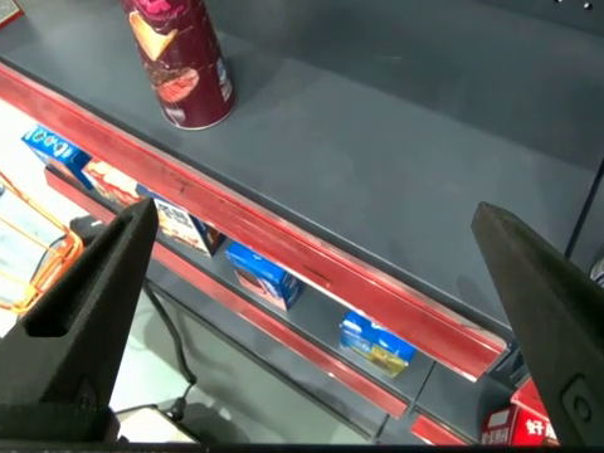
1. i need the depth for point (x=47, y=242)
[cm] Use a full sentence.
The camera sees point (x=47, y=242) at a depth of 146 centimetres.
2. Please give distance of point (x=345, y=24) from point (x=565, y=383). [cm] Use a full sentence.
The straight-line distance between point (x=345, y=24) and point (x=565, y=383) is 39 centimetres.
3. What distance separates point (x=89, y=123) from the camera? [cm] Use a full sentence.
The camera is separated from point (x=89, y=123) by 37 centimetres.
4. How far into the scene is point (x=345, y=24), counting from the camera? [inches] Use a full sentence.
Point (x=345, y=24) is at a depth of 16 inches.
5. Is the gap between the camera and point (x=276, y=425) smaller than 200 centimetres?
yes
